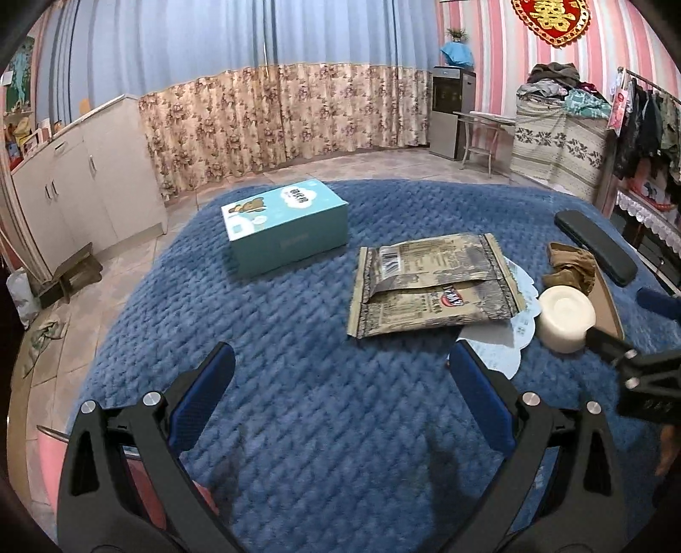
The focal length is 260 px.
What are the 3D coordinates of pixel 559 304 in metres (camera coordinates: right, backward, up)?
(0.173, -0.153, -0.027)

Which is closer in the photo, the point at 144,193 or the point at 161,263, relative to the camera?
the point at 161,263

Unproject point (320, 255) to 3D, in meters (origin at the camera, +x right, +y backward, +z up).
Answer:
(-0.019, -0.247, 0.015)

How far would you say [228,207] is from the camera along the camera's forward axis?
23.8 cm

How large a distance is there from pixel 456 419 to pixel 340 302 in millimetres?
119

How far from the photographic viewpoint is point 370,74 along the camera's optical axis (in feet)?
6.509

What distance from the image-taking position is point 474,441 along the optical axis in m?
0.109

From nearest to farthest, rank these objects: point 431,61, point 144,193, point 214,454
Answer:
point 214,454
point 144,193
point 431,61

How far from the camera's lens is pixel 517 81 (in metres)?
1.551

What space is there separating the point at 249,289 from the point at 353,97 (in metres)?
2.490

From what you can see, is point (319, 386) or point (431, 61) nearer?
point (319, 386)

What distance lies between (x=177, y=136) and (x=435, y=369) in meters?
2.210

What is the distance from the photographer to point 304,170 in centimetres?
209.1

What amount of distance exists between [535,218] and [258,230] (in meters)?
0.355

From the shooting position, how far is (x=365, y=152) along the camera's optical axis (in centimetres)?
249.0

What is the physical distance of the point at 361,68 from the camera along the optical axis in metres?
1.911

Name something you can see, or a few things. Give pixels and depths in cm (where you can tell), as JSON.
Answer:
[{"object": "blue blanket", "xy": [298, 340], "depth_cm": 17.4}, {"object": "teal box", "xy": [285, 225], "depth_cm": 21.3}, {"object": "olive snack wrapper", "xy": [430, 285], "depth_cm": 18.0}, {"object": "clothes rack", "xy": [651, 127]}]

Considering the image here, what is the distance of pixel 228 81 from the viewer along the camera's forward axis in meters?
1.489
